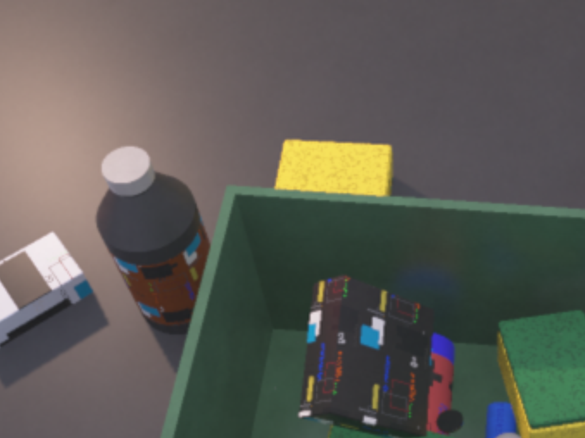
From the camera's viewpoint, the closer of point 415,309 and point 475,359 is point 415,309.
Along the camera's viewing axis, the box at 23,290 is 68.4 cm out.
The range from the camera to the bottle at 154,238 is 58.6 cm.
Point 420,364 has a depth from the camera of 49.7 cm.
